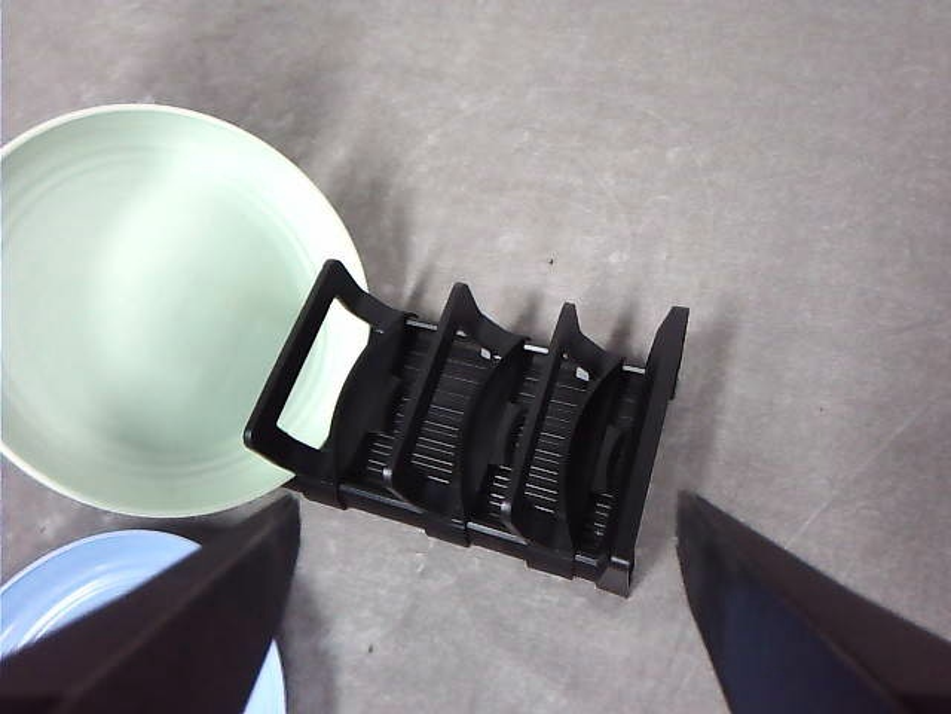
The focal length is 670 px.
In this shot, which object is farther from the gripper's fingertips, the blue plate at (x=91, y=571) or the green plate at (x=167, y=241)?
the blue plate
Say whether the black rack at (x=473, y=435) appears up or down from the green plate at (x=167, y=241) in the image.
down
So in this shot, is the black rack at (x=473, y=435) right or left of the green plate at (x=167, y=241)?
right
